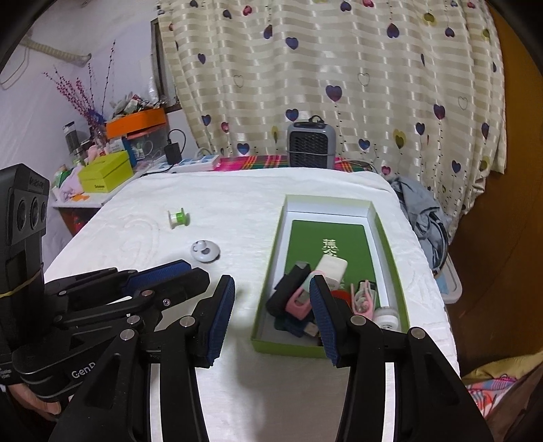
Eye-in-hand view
Q1. Would a coin placed midway between the pink clip and the grey round toy be on the left of the grey round toy in the photo?
A1. no

Q2. Wiping the photo from its left edge toward its right edge, which gets reached sooner, the grey round toy or the white block @ x=333, y=269?
A2. the grey round toy

Q3. If this photo were cut into a left photo and a right photo, which one, right or left, would the green box @ x=398, y=284 mostly be missing from?
A3. left

